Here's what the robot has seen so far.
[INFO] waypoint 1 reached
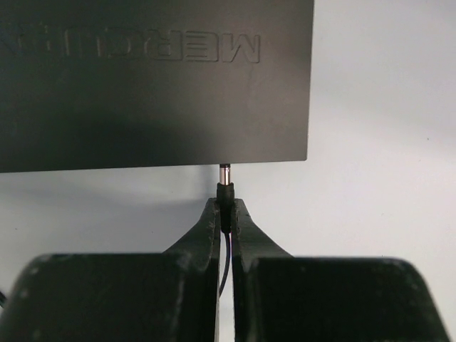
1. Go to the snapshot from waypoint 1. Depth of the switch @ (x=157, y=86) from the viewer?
Around 108 mm.
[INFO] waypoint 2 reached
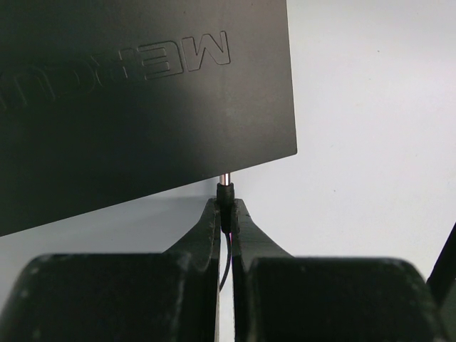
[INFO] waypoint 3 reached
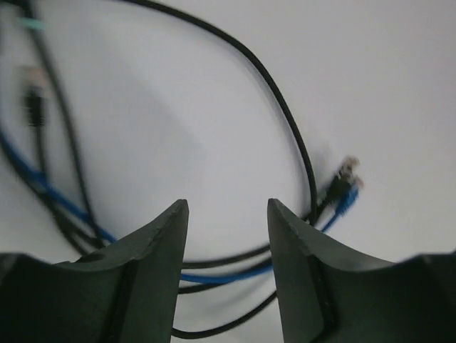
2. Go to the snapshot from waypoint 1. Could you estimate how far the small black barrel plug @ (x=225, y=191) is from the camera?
133 mm, roughly.
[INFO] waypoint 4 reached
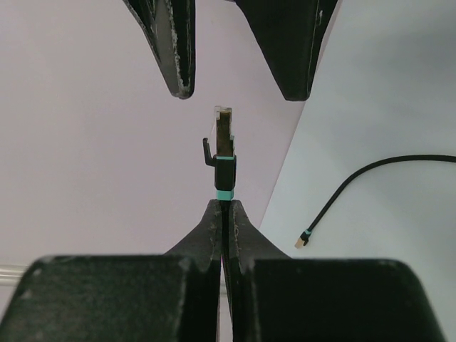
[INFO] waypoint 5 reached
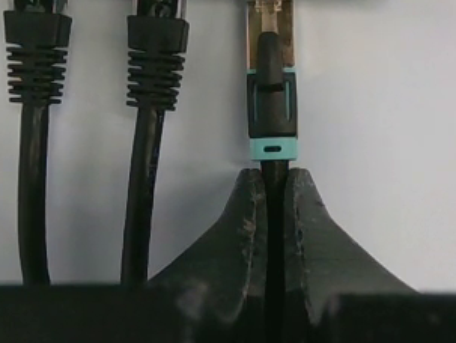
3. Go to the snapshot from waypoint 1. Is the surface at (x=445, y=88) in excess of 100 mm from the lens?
Yes.
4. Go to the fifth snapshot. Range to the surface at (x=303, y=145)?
Looks like 157 mm.
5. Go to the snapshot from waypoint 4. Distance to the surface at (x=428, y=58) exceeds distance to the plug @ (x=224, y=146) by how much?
Approximately 181 mm.
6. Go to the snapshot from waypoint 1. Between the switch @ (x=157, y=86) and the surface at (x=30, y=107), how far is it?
Somewhere around 46 mm.
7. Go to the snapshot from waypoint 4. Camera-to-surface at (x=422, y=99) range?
Looks like 311 mm.
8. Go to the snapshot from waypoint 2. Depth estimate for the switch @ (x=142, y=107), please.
About 102 mm from the camera.
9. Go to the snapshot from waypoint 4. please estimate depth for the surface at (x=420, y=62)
Roughly 322 mm.
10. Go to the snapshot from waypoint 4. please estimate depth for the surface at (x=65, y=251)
619 mm or so.
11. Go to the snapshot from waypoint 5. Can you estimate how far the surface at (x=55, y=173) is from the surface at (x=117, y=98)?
About 26 mm apart.
